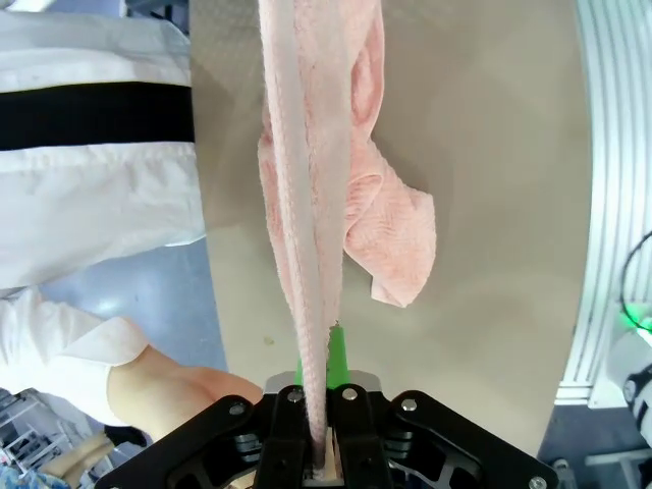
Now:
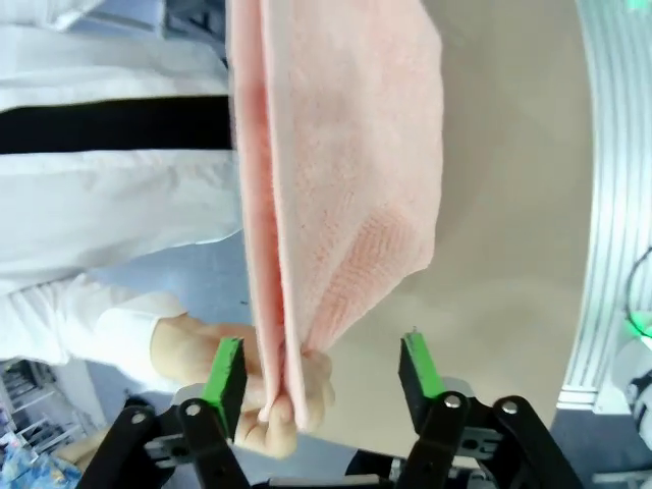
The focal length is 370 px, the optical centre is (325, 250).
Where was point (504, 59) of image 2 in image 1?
[488, 37]
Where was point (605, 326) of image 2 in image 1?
[599, 319]
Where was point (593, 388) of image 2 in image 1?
[587, 383]
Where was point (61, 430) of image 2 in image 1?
[48, 441]
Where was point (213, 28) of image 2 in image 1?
[175, 19]
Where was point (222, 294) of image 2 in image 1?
[196, 296]
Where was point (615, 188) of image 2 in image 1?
[607, 175]
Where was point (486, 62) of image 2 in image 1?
[468, 41]
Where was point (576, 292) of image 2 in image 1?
[572, 289]
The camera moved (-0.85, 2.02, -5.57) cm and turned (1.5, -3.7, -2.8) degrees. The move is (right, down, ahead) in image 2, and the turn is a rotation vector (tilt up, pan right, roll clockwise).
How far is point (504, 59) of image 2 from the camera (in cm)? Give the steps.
Same point in image 1: (488, 37)
Lens distortion: too large to triangulate
Estimated depth ≈ 44.1 cm
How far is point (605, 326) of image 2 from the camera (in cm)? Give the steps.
Same point in image 1: (599, 319)
Lens distortion: too large to triangulate
Estimated depth ≈ 57.3 cm
